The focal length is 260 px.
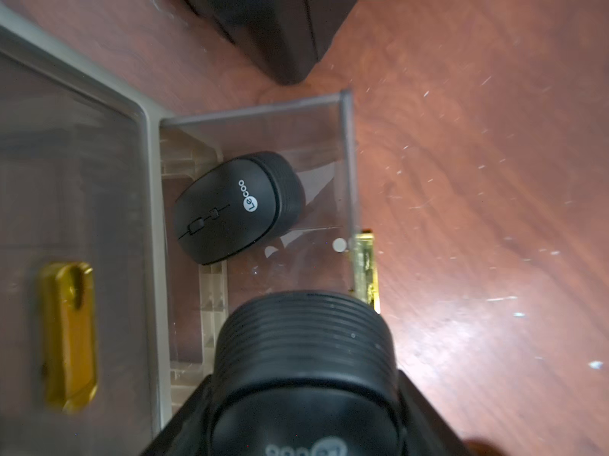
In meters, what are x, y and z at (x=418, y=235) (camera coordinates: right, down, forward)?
(0.089, 0.006, 0.199)

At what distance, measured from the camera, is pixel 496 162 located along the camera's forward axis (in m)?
0.19

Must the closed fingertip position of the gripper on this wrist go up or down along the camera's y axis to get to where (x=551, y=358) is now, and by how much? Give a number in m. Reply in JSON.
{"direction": "down", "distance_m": 0.036}

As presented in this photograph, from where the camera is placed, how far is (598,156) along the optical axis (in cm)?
17.7

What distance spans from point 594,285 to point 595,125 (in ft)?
0.34

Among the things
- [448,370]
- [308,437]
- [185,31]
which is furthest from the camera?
[185,31]

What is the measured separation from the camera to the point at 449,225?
19.5 cm

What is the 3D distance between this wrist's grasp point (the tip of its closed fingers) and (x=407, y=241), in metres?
0.14

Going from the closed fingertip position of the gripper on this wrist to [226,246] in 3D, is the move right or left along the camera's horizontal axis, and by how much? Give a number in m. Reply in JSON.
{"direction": "left", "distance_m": 0.056}

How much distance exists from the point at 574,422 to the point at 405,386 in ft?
0.68

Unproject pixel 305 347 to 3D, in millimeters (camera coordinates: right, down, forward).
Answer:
(0, 31, 70)

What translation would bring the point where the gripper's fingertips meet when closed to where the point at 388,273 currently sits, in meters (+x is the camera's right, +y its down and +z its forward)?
(0.067, -0.018, 0.110)

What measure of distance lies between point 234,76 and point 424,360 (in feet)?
0.89

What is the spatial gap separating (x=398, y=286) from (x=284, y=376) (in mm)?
159

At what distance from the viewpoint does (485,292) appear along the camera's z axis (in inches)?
7.52

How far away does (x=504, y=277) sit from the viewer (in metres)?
0.19

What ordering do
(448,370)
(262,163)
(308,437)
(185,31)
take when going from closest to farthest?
(308,437), (262,163), (448,370), (185,31)

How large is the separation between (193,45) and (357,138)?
166 mm

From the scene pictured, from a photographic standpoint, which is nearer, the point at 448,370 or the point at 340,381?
the point at 340,381

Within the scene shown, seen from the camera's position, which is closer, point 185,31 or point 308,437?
point 308,437

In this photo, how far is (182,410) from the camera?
0.237ft

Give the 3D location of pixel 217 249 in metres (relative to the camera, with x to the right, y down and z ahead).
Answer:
(-0.063, 0.015, 0.186)

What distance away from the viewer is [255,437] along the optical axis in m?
0.06

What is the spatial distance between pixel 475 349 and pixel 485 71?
195 millimetres

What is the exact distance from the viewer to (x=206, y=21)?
0.23 m

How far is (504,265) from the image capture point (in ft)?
0.62

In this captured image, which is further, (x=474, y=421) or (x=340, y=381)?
(x=474, y=421)
